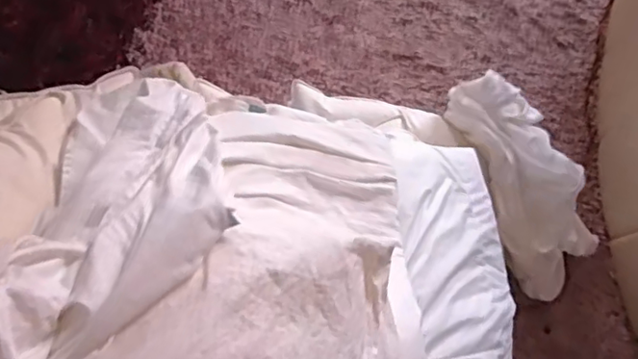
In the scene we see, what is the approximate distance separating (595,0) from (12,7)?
4.158 ft

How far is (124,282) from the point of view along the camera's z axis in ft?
1.816

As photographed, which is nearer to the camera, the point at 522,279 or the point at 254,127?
the point at 254,127

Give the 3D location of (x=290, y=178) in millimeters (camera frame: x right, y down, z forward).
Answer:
(-36, -2, 771)

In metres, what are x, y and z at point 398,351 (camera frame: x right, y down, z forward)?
(0.093, 0.199, 0.701)

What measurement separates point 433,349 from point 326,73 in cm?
66.8

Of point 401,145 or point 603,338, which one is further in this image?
point 603,338

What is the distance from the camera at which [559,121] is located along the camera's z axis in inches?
47.99

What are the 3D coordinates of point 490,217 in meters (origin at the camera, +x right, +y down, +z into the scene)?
(0.275, 0.062, 0.949)

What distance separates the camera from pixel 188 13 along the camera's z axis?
51.80 inches

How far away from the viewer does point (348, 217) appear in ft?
2.656

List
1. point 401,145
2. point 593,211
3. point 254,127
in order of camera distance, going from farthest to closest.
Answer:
point 593,211 > point 401,145 > point 254,127

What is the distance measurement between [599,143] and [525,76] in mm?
203

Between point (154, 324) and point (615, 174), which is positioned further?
point (615, 174)

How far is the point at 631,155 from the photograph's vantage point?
1.040 m

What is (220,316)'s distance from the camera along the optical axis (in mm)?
577

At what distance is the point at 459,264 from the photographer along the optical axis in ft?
2.851

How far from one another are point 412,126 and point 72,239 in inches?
25.33

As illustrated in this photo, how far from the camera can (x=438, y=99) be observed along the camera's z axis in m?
1.246

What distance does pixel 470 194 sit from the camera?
950 mm

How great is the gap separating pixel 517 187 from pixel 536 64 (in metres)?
0.343

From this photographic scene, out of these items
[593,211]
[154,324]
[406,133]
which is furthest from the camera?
[593,211]

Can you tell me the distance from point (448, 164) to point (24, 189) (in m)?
0.605
